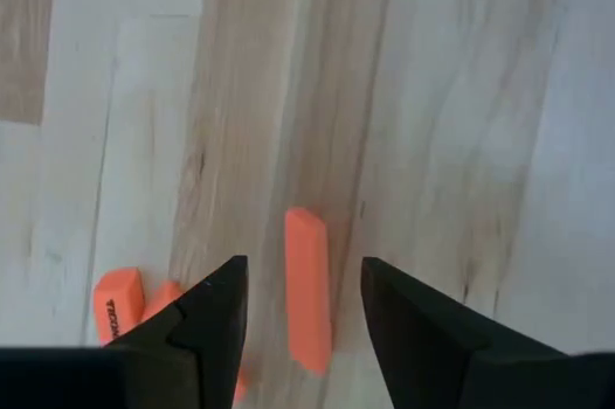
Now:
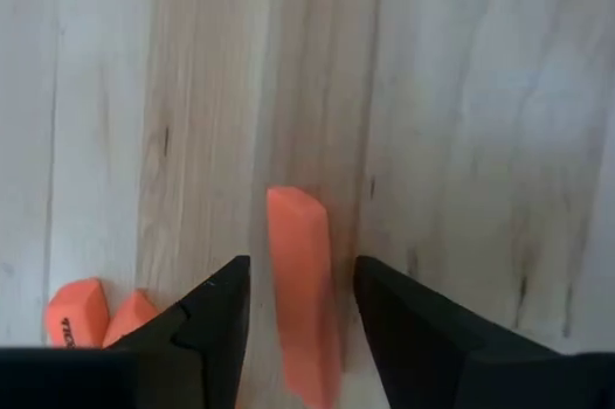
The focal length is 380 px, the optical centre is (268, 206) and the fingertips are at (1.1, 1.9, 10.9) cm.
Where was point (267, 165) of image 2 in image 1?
[283, 190]
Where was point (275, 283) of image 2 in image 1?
[286, 277]
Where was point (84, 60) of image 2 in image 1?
[134, 91]
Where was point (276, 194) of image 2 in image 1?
[291, 214]
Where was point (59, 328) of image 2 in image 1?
[104, 308]
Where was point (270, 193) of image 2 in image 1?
[287, 213]
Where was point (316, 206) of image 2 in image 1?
[319, 222]
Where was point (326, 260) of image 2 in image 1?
[326, 261]
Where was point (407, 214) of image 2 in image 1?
[387, 230]
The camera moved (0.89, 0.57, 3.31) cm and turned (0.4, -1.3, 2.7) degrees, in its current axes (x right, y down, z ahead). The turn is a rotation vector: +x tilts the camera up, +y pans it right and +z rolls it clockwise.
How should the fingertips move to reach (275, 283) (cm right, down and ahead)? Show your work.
In image 1: (286, 277)
Lens distortion: small
With the camera's turn undone = (286, 277) rotated by (-0.4, 1.3, -2.7) degrees = (298, 279)
Parallax in x = 298 - 275 = 23 px
Pixels from centre = 298 - 268 = 30 px
Depth = (focal length * move right - pixels from centre * move ahead) / parallax = (380 * 0.89 - 30 * 3.31) / 23 = (338.2 - 99.3) / 23 = 238.9 / 23 = 10.4 cm
Right of the camera = (x - centre x) * depth / focal length = (275 - 268) * 10.4 / 380 = 0.2 cm
Down from the camera = (y - centre y) * depth / focal length = (283 - 206) * 10.4 / 380 = 2.1 cm
Offset = (right, down, depth) - fingertips = (0.2, 2.1, 10.4) - (1.1, 1.9, 10.9) = (-0.9, 0.2, -0.5) cm
Between the fingers? yes
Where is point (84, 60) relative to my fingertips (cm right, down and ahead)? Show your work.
In image 1: (134, 91)
Lens distortion: small
With the camera's turn undone = (134, 91) rotated by (-0.4, 1.3, -2.7) degrees = (139, 101)
Parallax in x = 139 - 84 = 55 px
Pixels from centre = 139 - 268 = -129 px
Depth = (focal length * move right - pixels from centre * move ahead) / parallax = (380 * 0.89 - (-129) * 3.31) / 55 = (338.2 - (-426.99)) / 55 = 765.19 / 55 = 13.9 cm
Right of the camera = (x - centre x) * depth / focal length = (84 - 268) * 13.9 / 380 = -6.7 cm
Down from the camera = (y - centre y) * depth / focal length = (60 - 206) * 13.9 / 380 = -5.3 cm
Offset = (right, down, depth) - fingertips = (-6.7, -5.3, 13.9) - (1.1, 1.9, 10.9) = (-7.8, -7.2, 3.0) cm
Between the fingers? no
